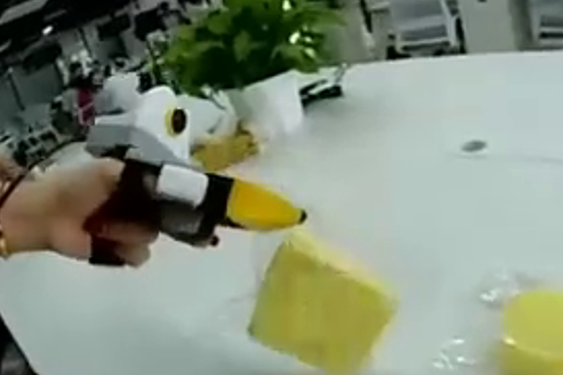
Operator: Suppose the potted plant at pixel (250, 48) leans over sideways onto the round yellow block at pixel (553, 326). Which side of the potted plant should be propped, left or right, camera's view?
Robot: right
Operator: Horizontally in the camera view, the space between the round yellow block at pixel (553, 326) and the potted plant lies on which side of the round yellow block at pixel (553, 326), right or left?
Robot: left
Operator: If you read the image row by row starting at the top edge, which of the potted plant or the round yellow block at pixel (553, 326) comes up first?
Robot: the potted plant
